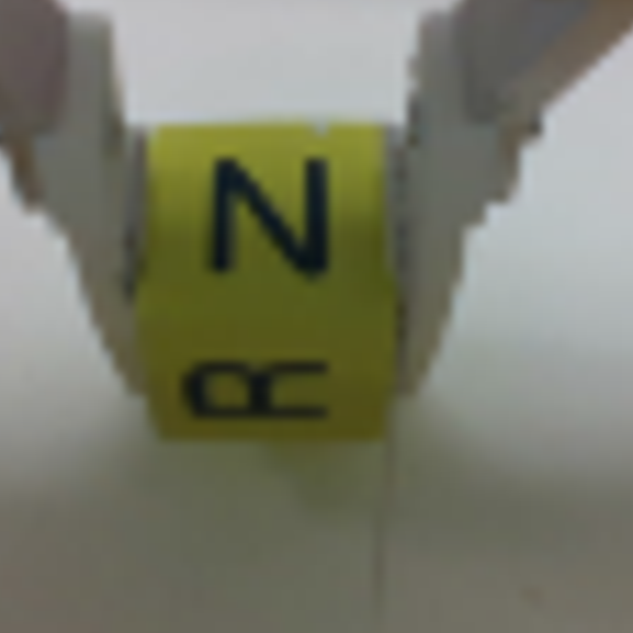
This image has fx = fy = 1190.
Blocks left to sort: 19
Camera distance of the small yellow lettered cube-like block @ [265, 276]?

18.4 cm

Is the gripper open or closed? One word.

Closed

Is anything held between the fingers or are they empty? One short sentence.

The fingers are holding a block.

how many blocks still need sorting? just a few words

19 blocks

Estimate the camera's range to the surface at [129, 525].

18.9 cm

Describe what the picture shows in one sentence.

A gripper is holding a yellow block with dark letters on its faces over a pale surface.

